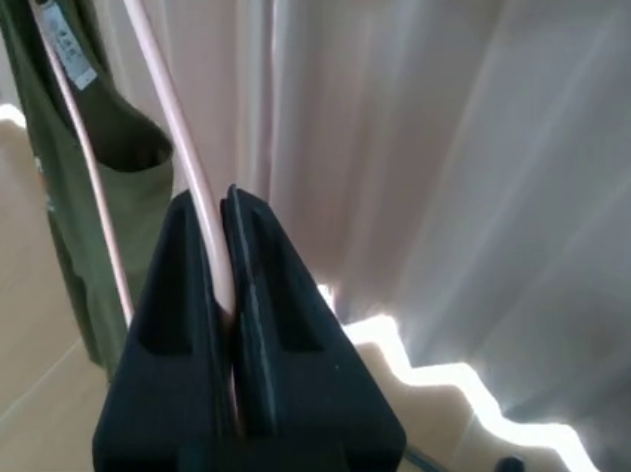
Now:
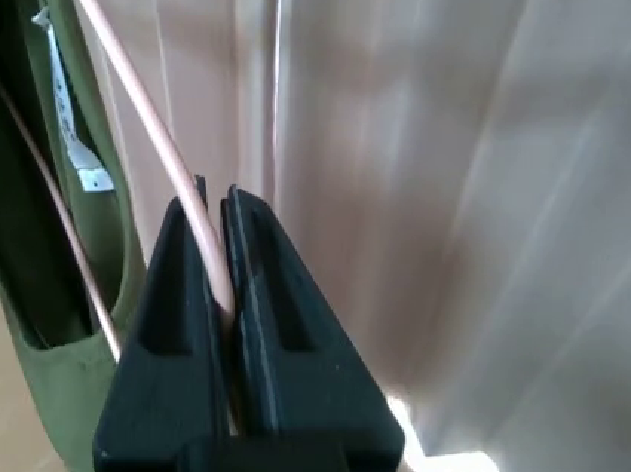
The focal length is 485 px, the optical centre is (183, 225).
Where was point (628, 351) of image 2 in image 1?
[615, 266]
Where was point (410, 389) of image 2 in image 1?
[399, 306]
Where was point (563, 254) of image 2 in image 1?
[562, 169]
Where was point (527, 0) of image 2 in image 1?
out of view
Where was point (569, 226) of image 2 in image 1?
[571, 140]
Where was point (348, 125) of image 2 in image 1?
[351, 34]
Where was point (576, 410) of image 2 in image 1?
[558, 324]
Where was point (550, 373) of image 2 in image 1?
[537, 288]
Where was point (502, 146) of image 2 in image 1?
[511, 54]
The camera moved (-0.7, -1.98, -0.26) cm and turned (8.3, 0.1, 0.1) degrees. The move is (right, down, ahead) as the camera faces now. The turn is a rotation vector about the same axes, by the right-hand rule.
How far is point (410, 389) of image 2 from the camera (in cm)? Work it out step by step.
In image 1: (399, 306)
Lens distortion: small
Without the rotation = (399, 306) rotated by (-8.3, -0.1, -0.1) degrees = (406, 380)
Parallax in y = 380 - 389 = -9 px, too small to triangulate
Depth ≈ 96.6 cm
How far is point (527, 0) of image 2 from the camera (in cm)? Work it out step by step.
In image 1: out of view, so can't triangulate
Depth ≈ 46.1 cm
